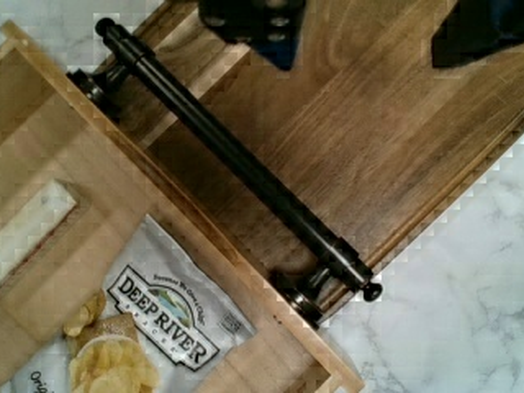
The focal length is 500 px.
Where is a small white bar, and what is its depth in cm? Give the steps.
Pixel: (13, 241)
Edges: (2, 229), (28, 254)
Size in the image = √((28 − 2)² + (254 − 229)²) = 36 px
True size ≈ 2.8 cm
Distance from the camera = focal length × true size ÷ size in the image = 500 × 2.8 ÷ 36 = 38.9 cm
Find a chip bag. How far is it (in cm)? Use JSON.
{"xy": [162, 316], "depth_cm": 39.3}
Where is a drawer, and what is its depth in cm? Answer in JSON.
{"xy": [0, 164], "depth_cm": 44.5}
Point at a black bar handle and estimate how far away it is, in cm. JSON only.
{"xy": [238, 167], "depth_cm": 38.1}
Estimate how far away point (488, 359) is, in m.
0.434
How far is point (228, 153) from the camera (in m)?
0.382
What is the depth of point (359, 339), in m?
0.443
